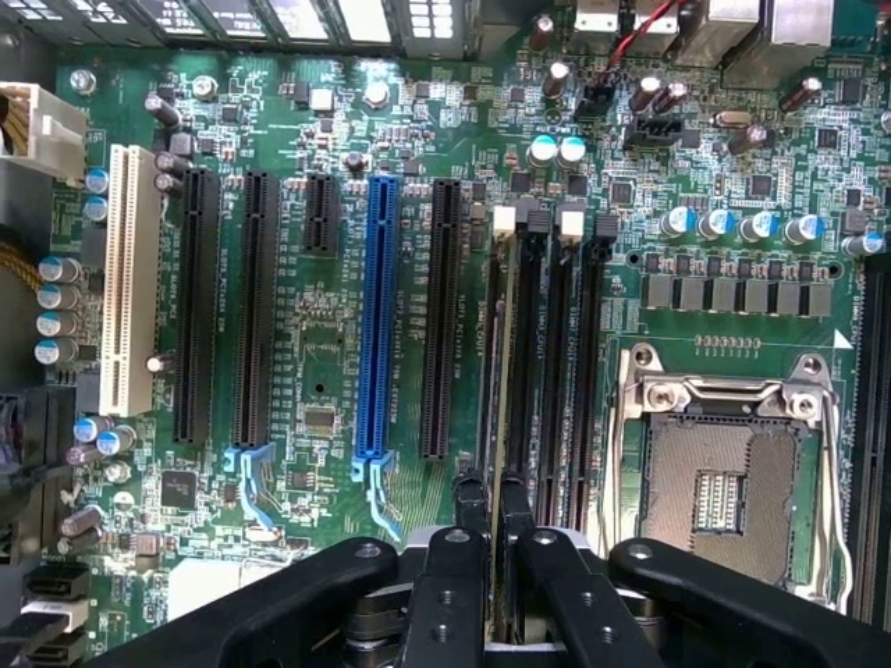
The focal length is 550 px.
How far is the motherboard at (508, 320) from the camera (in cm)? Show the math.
True size ≈ 27.1 cm
Edges: (43, 348), (862, 299)
Size in pixels = √((862 - 43)² + (348 - 299)²) = 820 px
Depth = focal length · true size / size in pixels = 550 · 27.1 / 820 = 18.2 cm
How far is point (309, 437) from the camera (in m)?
0.186
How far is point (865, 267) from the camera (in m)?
0.179
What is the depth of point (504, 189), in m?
0.183
